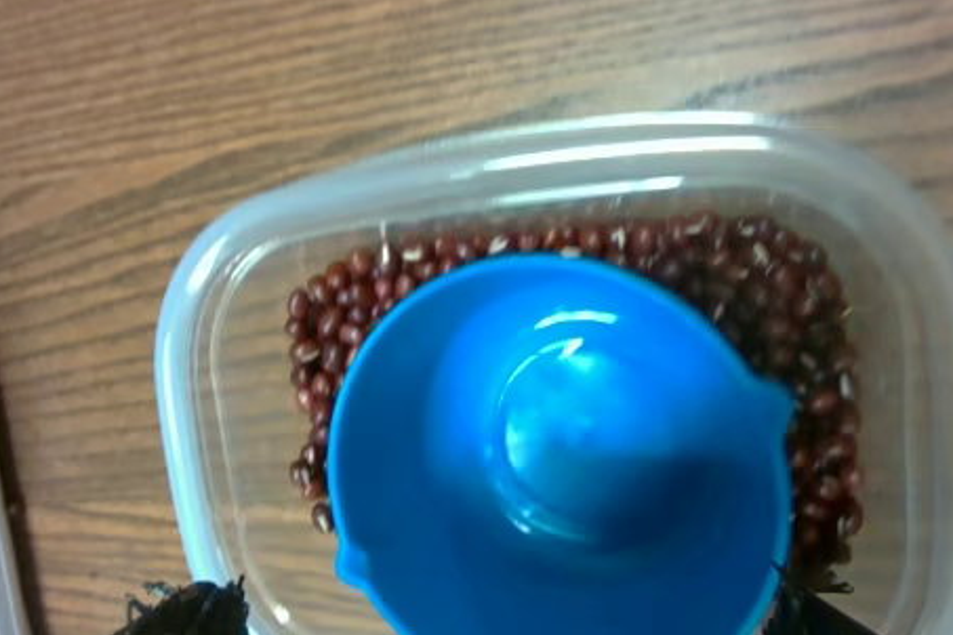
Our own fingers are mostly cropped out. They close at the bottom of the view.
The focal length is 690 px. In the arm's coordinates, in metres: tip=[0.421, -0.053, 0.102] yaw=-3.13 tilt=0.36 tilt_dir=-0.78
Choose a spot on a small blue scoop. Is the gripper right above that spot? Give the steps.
Small blue scoop: pixel (562, 469)
Where the gripper would land: (587, 470)
Error right in the image ≈ -0.006 m
Error up in the image ≈ -0.001 m
Image right, in the arm's axes = (cos(yaw), sin(yaw)) = (cos(-3.13), sin(-3.13)) = (-1.000, -0.012)
Image up, in the arm's axes = (-sin(yaw), cos(yaw)) = (0.012, -1.000)
Move = error right * image right + error up * image up = -0.006 * (-1.000, -0.012) + (-0.001) * (0.012, -1.000) = (0.006, 0.001) m
New position = tip + move = (0.421, -0.053) + (0.006, 0.001) = (0.427, -0.052) m
Length of the move = sqrt(0.006^2 + 0.001^2) = 0.006 m
Lined up (within 0.02 m)? 0.006 < 0.02, so yes
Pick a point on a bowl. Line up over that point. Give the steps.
Bowl: pixel (918, 596)
Where the gripper would land: (587, 470)
Error right in the image ≈ 0.063 m
Error up in the image ≈ -0.007 m
Image right, in the arm's axes = (cos(yaw), sin(yaw)) = (cos(-3.13), sin(-3.13)) = (-1.000, -0.012)
Image up, in the arm's axes = (-sin(yaw), cos(yaw)) = (0.012, -1.000)
Move = error right * image right + error up * image up = 0.063 * (-1.000, -0.012) + (-0.007) * (0.012, -1.000) = (-0.063, 0.006) m
New position = tip + move = (0.421, -0.053) + (-0.063, 0.006) = (0.358, -0.047) m
Length of the move = sqrt((-0.063)^2 + 0.006^2) = 0.063 m
Lined up to begin with (within 0.02 m)? 0.063 >= 0.02, so no
